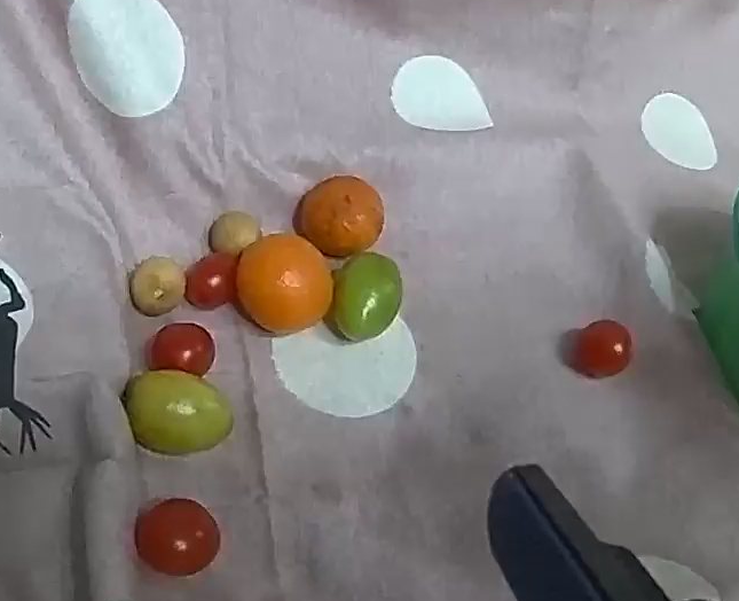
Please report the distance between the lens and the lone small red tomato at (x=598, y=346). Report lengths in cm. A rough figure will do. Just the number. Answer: 33
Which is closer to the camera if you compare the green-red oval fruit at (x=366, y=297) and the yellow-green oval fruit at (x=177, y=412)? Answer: yellow-green oval fruit
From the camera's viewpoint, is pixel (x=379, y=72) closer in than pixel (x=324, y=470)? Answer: No.
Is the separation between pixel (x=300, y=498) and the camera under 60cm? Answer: Yes.
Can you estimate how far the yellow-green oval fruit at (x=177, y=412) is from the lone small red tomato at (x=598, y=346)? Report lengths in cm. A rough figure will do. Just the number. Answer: 20
